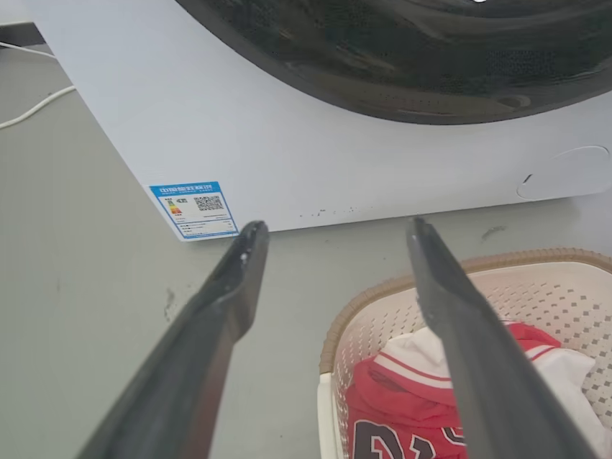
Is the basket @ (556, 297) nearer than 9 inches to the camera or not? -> no
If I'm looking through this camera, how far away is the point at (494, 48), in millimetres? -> 252 millimetres
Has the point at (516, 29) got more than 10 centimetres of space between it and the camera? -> yes
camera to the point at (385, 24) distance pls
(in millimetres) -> 235 millimetres
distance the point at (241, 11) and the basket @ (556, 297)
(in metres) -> 0.393 metres
